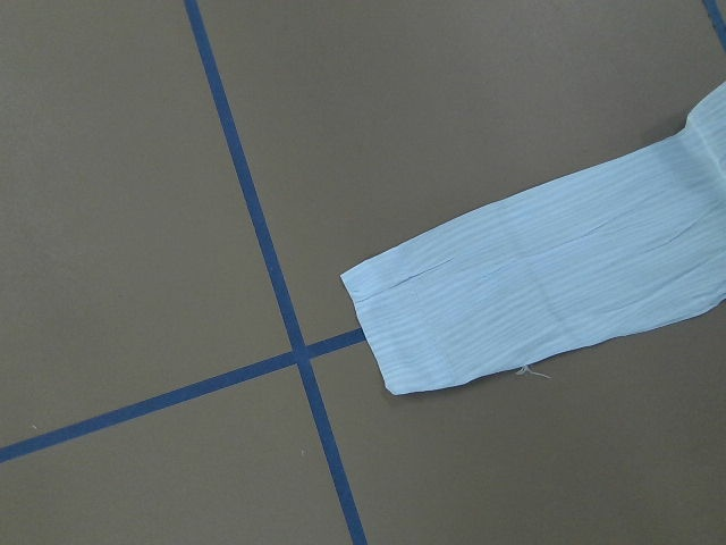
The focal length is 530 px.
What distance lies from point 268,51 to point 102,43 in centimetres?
13.3

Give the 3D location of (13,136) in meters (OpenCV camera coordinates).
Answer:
(-0.274, -0.108, 0.410)

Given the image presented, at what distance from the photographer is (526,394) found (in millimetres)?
386

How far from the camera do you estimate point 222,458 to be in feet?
1.247

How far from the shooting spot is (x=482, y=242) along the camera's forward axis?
1.309ft

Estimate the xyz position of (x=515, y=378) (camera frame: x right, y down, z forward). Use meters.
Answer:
(0.112, 0.076, 0.388)

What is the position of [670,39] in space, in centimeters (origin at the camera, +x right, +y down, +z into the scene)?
(24.7, -19.0, 42.1)

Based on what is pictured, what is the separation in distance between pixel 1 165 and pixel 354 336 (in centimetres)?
30.4

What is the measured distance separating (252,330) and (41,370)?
0.517 ft

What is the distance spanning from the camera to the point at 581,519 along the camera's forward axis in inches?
14.77

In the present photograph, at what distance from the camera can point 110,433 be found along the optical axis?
0.382m

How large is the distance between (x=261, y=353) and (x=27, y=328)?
17.5cm

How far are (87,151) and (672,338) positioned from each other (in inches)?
18.35

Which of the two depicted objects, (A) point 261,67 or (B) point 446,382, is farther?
(A) point 261,67

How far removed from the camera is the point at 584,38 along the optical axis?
42.1 cm

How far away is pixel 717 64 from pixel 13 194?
563 mm

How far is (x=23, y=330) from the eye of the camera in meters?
0.391

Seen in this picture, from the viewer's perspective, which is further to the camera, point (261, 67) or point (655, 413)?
point (261, 67)

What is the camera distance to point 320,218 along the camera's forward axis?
40.2cm

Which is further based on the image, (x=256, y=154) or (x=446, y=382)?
(x=256, y=154)

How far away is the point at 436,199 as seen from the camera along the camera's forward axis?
1.327 ft
